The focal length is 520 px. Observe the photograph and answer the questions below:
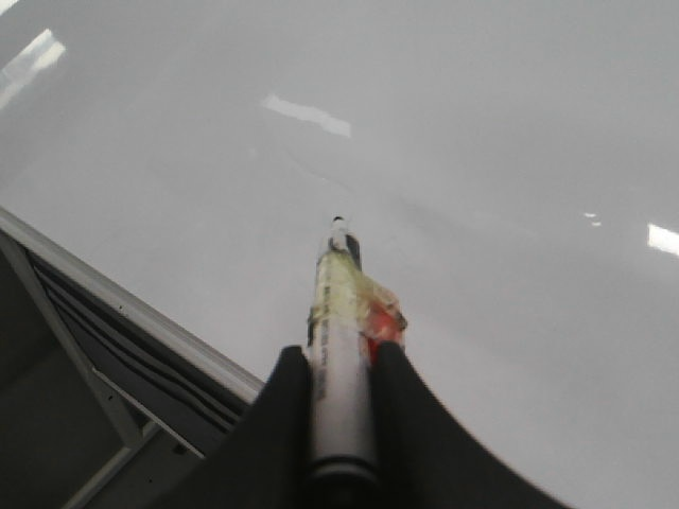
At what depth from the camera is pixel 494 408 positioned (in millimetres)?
292

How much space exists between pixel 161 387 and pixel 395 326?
0.547 m

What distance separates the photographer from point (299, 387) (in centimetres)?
9.3

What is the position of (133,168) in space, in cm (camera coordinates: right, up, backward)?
(-16.4, 5.9, -40.8)

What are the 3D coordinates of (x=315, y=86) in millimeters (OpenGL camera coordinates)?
(-18, 99, -329)

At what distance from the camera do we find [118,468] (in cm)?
113.5

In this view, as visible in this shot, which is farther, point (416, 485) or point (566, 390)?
point (566, 390)

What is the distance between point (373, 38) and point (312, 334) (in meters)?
0.236

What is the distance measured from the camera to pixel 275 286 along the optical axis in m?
0.355

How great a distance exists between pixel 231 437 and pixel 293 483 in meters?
0.013

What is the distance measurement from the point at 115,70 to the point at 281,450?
40.9cm

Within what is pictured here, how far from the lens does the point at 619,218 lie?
0.256m

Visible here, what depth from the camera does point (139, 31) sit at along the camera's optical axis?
0.393 metres

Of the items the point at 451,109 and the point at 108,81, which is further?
the point at 108,81

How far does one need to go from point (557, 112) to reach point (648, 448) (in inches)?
6.78

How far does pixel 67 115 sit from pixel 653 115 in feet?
1.398

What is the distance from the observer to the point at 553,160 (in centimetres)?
26.8

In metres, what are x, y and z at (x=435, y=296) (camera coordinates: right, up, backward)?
(0.054, -0.031, -0.303)

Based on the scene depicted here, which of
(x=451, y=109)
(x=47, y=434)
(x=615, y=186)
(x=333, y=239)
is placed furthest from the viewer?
(x=47, y=434)

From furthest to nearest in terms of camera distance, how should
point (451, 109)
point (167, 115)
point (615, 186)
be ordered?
point (167, 115) > point (451, 109) > point (615, 186)

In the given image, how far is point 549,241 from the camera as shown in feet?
0.892

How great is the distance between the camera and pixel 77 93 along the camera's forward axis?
1.413 feet

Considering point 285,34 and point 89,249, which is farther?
point 89,249
